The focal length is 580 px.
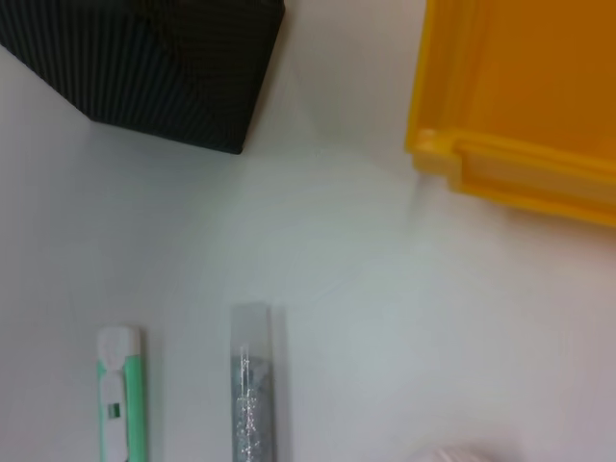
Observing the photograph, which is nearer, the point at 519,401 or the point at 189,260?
the point at 519,401

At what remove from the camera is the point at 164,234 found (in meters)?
0.241

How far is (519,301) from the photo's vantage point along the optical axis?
215 millimetres

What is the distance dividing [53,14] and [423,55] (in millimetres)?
103

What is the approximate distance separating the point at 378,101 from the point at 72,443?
18.1 centimetres

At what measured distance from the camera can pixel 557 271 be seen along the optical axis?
21.6 centimetres

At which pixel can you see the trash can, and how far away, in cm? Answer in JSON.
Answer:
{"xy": [520, 88], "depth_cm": 23.0}

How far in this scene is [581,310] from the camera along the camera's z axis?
0.695ft

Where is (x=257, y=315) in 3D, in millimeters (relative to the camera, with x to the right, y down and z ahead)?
(-22, 32, 228)

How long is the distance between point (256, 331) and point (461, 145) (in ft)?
0.356

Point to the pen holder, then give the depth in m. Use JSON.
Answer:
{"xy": [145, 68], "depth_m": 0.184}

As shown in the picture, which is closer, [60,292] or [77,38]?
[77,38]

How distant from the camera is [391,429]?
211 mm

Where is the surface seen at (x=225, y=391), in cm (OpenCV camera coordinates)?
(-3.4, 6.1, 22.3)

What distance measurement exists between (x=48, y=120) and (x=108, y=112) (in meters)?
0.041

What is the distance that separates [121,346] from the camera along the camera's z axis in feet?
0.761

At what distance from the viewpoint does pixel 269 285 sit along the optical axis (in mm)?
230

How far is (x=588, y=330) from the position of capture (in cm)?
21.0

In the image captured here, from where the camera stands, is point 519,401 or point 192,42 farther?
point 519,401
